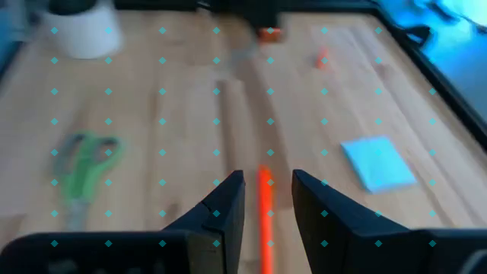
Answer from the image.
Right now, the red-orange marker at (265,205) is 7.7in from the gripper tips.
